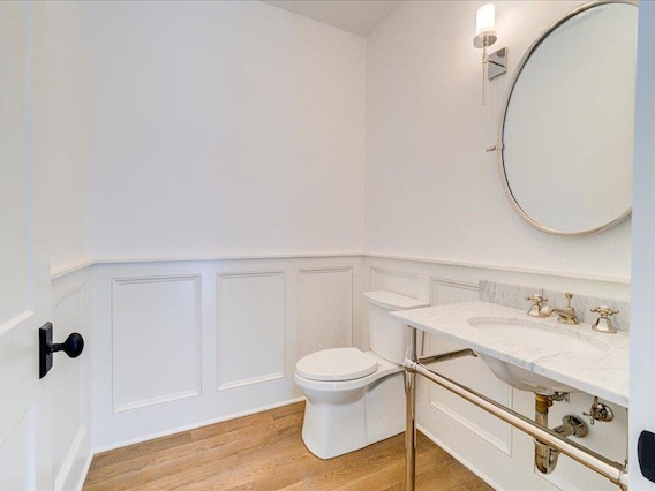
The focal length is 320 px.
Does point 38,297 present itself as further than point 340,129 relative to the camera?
No

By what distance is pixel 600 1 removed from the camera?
1.10 m

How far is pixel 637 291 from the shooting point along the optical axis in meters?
0.37

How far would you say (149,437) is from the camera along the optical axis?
5.80ft

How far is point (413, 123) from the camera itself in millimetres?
1938

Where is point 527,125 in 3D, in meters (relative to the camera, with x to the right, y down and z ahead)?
(0.83, -0.50, 1.33)

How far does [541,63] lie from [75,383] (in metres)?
2.39

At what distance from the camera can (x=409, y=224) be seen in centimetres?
197

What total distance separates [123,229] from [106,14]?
1.14 metres

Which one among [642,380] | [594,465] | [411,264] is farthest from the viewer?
[411,264]

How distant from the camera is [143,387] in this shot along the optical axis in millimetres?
1770

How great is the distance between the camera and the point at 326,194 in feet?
7.47

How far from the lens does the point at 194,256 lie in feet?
6.13

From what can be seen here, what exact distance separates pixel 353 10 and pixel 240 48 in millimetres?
791

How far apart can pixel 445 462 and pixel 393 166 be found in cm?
172

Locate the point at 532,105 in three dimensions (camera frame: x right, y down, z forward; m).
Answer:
(0.84, -0.58, 1.31)

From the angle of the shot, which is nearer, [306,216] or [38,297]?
[38,297]

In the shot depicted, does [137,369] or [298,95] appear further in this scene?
[298,95]

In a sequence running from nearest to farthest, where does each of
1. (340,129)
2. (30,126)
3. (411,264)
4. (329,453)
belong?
(30,126) → (329,453) → (411,264) → (340,129)

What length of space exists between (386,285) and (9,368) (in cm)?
192

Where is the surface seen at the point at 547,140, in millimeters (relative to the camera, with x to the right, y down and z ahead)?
(873, -421, 1277)

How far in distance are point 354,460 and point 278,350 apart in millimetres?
783

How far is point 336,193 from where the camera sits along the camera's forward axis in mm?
2310
